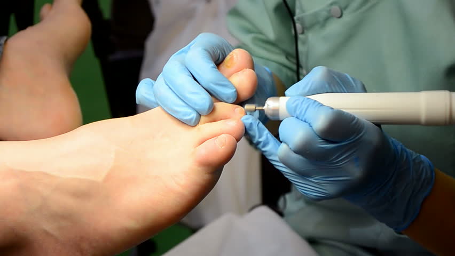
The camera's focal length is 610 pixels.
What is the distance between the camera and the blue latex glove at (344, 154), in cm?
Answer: 43.7
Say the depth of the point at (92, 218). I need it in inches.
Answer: 17.6
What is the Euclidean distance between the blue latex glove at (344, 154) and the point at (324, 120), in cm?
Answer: 4.1
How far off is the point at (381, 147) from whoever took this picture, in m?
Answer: 0.439
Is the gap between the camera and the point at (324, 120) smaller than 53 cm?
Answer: yes
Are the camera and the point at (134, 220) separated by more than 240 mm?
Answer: yes
